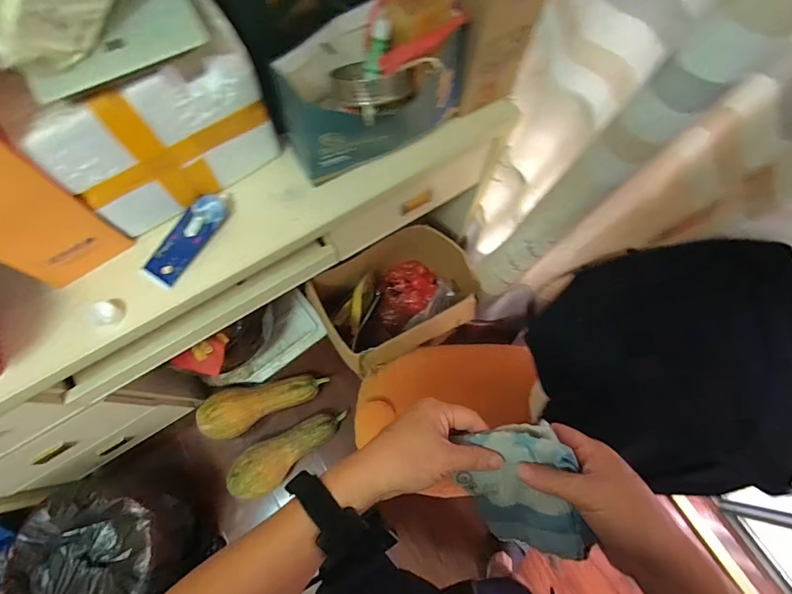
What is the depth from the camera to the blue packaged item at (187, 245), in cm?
65.3
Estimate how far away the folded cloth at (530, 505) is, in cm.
36.6
